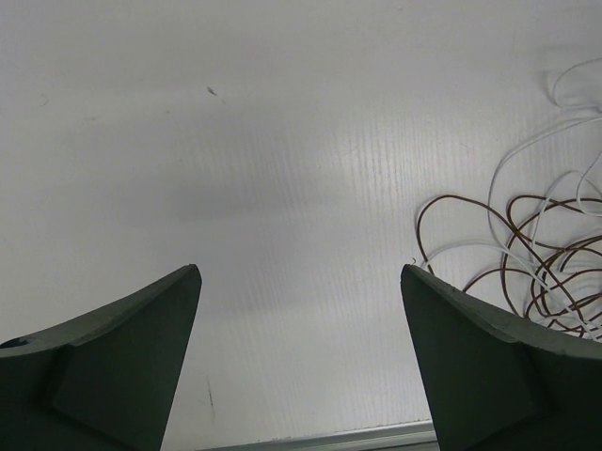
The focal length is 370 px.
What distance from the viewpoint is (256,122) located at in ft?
0.817

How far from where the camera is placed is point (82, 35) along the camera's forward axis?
0.238 meters

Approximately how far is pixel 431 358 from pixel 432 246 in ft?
0.530

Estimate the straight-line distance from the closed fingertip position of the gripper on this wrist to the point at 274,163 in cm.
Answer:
12.4

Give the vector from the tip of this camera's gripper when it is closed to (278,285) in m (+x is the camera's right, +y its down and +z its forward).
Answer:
(-0.016, 0.022, 0.122)

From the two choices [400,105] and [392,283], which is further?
[392,283]

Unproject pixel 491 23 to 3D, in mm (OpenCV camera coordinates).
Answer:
(123, -136, 238)

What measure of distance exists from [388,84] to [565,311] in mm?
214

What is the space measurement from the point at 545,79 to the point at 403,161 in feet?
0.354

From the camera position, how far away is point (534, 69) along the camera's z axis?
24.3cm

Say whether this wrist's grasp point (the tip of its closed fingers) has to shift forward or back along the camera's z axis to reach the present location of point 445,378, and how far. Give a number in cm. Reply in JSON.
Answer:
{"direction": "back", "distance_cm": 4.5}

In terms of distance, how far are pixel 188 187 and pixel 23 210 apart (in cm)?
12.1

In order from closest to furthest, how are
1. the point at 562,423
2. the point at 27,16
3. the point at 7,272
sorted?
the point at 562,423 < the point at 27,16 < the point at 7,272

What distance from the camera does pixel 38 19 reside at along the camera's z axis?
0.237 metres

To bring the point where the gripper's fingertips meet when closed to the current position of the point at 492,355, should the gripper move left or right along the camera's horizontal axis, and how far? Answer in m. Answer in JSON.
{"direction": "right", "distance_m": 0.042}

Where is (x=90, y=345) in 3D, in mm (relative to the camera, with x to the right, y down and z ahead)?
(-44, 23, 75)

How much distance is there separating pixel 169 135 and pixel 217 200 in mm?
54

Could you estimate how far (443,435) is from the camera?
0.349 ft

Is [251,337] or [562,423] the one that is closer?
[562,423]

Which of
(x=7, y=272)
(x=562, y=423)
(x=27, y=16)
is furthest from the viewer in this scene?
(x=7, y=272)

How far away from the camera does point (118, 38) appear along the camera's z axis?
23.9 centimetres

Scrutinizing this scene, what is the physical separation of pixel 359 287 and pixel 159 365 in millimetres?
183

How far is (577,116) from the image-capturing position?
249mm

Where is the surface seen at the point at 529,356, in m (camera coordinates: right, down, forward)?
(0.041, 0.023, 0.066)

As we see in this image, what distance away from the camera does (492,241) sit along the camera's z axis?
265 millimetres

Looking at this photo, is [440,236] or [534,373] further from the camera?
[440,236]

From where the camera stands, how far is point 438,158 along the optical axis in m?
0.254
